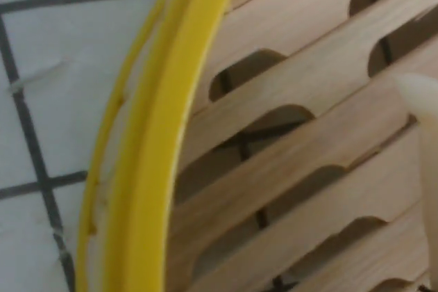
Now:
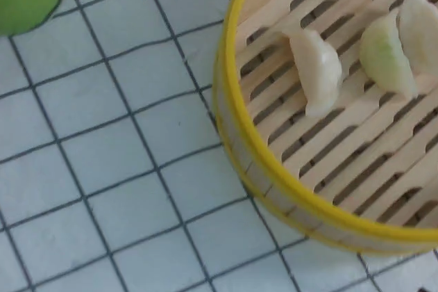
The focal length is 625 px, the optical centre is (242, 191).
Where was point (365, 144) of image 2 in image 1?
out of view
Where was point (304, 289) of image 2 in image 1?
out of view
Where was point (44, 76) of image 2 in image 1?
out of view
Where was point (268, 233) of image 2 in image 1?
out of view
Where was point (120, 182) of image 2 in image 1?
out of view
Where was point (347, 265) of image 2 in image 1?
out of view
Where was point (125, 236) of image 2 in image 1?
out of view
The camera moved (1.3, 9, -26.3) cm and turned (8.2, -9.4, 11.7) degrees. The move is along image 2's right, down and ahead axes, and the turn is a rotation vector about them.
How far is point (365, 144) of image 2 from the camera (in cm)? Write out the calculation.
In image 1: out of view, so can't triangulate
Estimated depth: about 39.9 cm
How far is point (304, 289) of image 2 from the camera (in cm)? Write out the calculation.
In image 1: out of view, so can't triangulate
Estimated depth: about 39.6 cm
